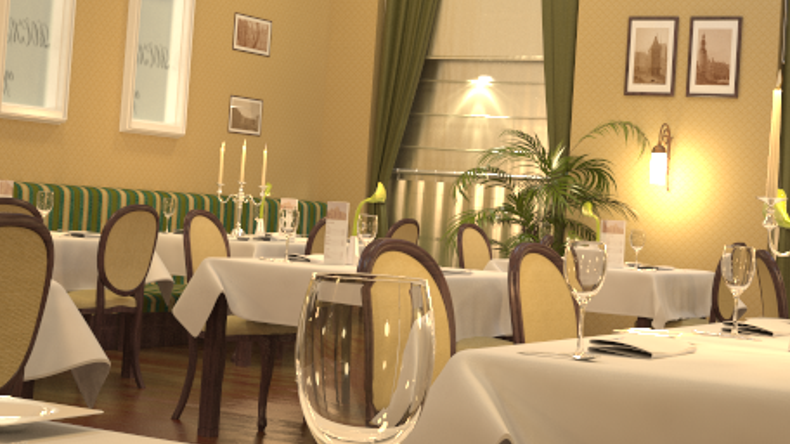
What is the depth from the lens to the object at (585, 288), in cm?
307.5
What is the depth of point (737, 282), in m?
3.899
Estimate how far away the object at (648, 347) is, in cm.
323.8
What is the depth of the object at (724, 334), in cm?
386.0
